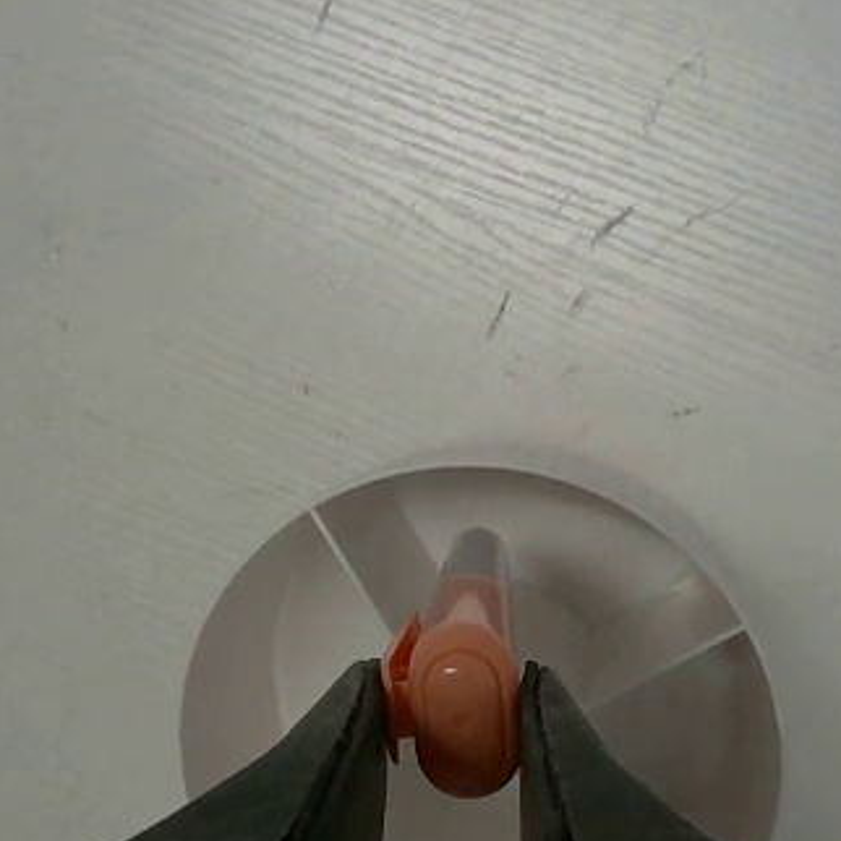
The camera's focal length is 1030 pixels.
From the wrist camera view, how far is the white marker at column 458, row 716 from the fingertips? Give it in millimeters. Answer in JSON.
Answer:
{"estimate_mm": 12}
